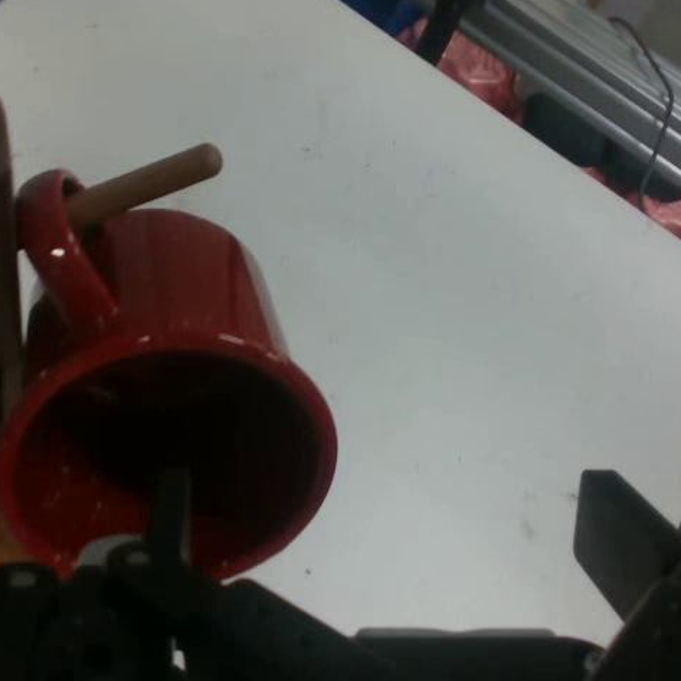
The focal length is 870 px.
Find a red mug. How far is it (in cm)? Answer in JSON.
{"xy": [159, 364], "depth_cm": 33.4}
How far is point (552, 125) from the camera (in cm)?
86.8
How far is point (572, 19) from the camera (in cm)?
81.9
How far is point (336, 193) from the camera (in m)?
0.62
